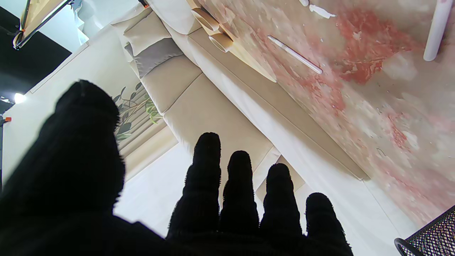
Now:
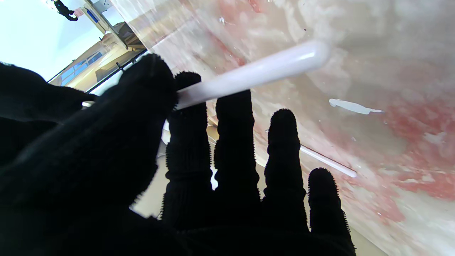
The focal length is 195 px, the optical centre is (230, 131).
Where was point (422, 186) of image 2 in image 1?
[352, 75]
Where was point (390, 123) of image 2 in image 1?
[339, 25]
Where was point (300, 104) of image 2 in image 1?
[292, 9]
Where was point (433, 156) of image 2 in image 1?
[357, 50]
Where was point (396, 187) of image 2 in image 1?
[341, 79]
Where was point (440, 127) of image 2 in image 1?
[359, 27]
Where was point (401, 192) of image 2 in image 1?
[343, 83]
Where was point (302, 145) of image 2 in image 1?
[292, 49]
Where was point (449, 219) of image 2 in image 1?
[364, 99]
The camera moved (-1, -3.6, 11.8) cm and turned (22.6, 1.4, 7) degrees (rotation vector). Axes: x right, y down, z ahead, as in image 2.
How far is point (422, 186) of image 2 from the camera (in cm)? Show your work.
Same point in image 1: (352, 75)
Lens distortion: small
Corrected for the turn = (352, 75) rotated by (-22.6, -1.4, -7) degrees = (337, 140)
Disparity in x = 337 − 422 = -85 px
Pixels from centre = 337 − 230 = 107 px
Depth = (focal length × move right − pixels from centre × move ahead) ÷ disparity = (195 × (-1) − 107 × 11.8) ÷ (-85) = (-195 − 1262.6) ÷ (-85) = -1457.6 ÷ (-85) = 17.1 cm
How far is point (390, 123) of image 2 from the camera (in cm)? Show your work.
Same point in image 1: (339, 25)
Lens distortion: small
Corrected for the turn = (339, 25) rotated by (-22.6, -1.4, -7) degrees = (312, 101)
Disparity in x = 312 − 390 = -78 px
Pixels from centre = 312 − 230 = 82 px
Depth = (focal length × move right − pixels from centre × move ahead) ÷ disparity = (195 × (-1) − 82 × 11.8) ÷ (-78) = (-195 − 967.6) ÷ (-78) = -1162.6 ÷ (-78) = 14.9 cm
